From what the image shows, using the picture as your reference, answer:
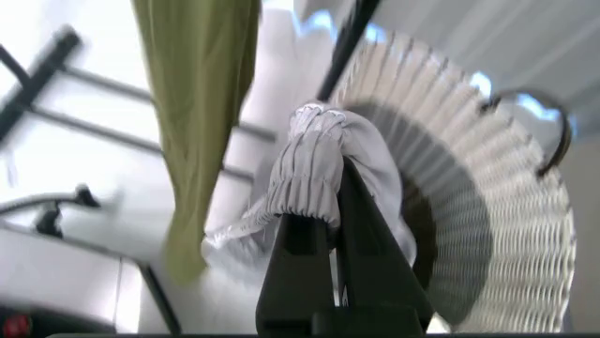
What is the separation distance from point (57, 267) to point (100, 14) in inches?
33.63

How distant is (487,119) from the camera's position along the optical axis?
0.51 meters

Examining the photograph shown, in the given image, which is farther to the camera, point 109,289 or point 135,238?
point 135,238

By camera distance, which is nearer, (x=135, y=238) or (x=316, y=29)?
(x=135, y=238)

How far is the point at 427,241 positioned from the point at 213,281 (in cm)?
52.9

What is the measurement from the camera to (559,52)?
95.0 cm

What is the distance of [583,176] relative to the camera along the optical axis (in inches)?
38.87

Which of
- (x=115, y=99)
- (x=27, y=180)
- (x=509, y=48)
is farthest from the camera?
(x=509, y=48)

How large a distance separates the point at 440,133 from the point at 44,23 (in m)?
1.15

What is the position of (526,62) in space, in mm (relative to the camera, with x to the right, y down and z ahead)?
(779, -360, 1020)

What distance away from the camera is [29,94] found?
2.574ft

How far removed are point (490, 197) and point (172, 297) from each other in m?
0.71

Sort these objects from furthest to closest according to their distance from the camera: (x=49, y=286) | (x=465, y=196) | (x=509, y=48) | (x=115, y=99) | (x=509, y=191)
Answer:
(x=509, y=48) → (x=115, y=99) → (x=465, y=196) → (x=509, y=191) → (x=49, y=286)

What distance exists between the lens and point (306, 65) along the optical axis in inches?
41.72

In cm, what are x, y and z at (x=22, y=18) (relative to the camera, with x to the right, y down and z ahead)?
(-82.3, -44.7, 89.3)

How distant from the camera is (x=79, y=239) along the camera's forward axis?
703 millimetres

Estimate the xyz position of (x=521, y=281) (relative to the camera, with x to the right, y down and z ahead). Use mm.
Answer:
(348, 176, 465)

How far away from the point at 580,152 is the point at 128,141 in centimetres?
145.1

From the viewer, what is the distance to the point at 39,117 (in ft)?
2.59

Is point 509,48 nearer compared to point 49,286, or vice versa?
point 49,286

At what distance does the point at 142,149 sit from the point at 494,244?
33.39 inches

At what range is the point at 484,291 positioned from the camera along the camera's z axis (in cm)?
51.8

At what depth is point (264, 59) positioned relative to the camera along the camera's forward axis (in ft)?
3.38
